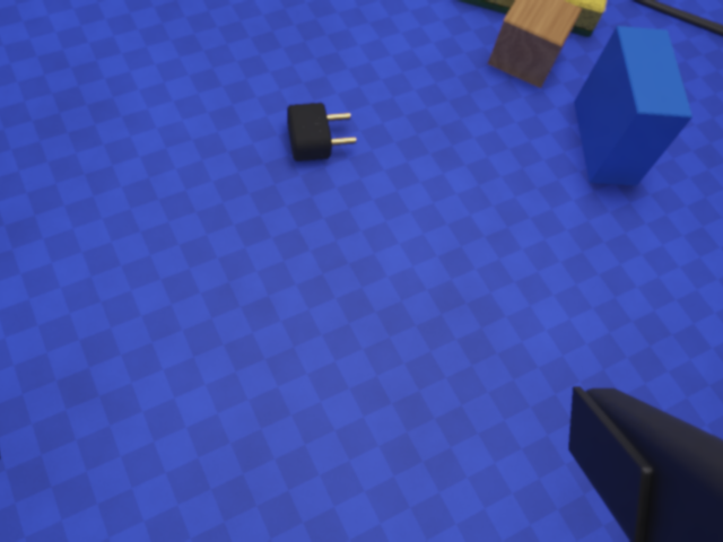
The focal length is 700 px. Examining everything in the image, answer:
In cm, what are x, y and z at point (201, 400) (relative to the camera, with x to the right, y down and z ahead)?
(-8.2, 6.6, 35.3)

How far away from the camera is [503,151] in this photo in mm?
450

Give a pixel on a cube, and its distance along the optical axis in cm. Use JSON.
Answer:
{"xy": [533, 38], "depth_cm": 44.9}

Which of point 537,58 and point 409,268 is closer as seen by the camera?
point 409,268

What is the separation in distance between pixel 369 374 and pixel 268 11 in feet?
0.891

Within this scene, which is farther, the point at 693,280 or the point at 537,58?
the point at 537,58

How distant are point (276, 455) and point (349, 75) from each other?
0.256 meters

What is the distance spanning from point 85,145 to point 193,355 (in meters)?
0.153

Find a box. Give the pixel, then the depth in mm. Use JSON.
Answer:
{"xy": [630, 106], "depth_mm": 394}

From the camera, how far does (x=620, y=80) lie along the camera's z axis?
16.08 inches

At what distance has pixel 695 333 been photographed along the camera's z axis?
0.404 meters

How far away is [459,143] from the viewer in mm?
449

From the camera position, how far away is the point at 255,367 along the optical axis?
14.35 inches

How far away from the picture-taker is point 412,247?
409 millimetres

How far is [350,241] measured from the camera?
1.334ft

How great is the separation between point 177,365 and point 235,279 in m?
0.057

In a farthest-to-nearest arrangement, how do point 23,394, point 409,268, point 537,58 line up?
point 537,58, point 409,268, point 23,394

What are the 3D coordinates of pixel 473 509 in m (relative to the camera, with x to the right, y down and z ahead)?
(0.055, 0.118, 0.344)

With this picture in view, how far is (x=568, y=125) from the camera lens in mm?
467

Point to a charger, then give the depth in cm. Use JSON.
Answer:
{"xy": [313, 131], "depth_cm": 41.5}
